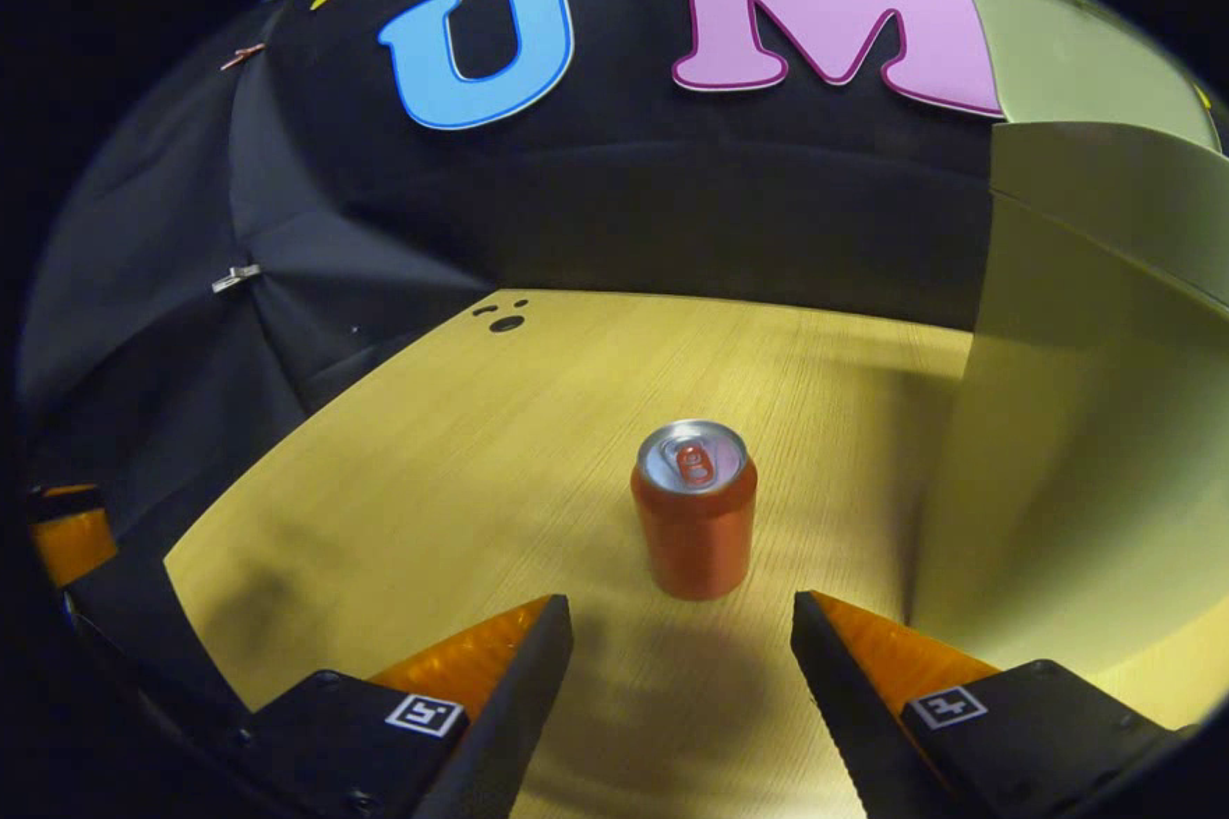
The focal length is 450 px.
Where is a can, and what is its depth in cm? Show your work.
Location: (695, 476)
Edges: (638, 509), (752, 509)
Apparent size = 752 - 638 = 114 px
Physical size ≈ 5.5 cm
Distance from the camera = focal length * physical size / apparent size = 450 * 5.5 / 114 = 21.7 cm
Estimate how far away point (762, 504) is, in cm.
32.0
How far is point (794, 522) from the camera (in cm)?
30.3
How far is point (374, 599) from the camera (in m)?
0.262
